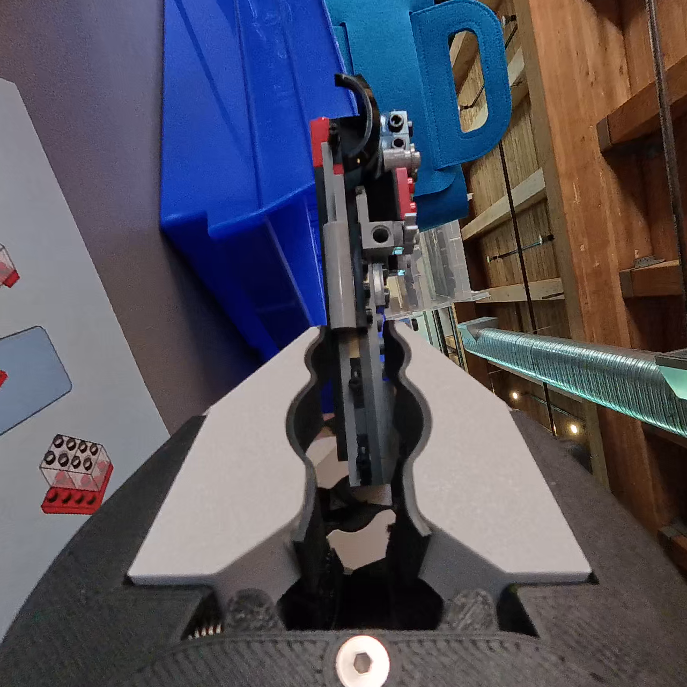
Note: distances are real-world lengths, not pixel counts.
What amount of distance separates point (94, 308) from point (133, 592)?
0.339ft

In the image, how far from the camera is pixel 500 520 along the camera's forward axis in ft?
0.224

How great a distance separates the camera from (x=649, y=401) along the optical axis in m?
2.556

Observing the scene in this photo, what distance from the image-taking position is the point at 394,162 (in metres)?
0.140

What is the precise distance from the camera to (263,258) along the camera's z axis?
212 mm

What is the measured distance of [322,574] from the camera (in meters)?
0.195

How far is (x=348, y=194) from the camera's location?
142 mm

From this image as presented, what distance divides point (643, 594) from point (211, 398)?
194 millimetres

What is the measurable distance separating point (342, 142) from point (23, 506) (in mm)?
130

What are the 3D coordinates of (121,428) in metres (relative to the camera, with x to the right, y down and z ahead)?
(-0.068, 0.027, 0.135)

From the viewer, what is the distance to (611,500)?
7.1 centimetres

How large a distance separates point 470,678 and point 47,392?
112 mm

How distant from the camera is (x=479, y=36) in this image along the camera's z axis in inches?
21.41

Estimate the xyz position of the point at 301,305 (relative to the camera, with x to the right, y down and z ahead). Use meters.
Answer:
(-0.023, -0.021, 0.248)

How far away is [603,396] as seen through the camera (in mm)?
3095

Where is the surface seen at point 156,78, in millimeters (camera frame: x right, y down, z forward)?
(-106, -151, 264)
